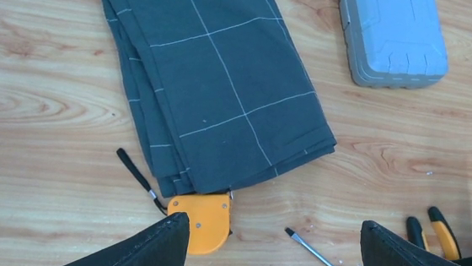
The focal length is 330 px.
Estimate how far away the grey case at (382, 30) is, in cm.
41.2
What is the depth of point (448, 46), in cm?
47.4
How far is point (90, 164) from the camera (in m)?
0.32
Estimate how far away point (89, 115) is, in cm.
32.5
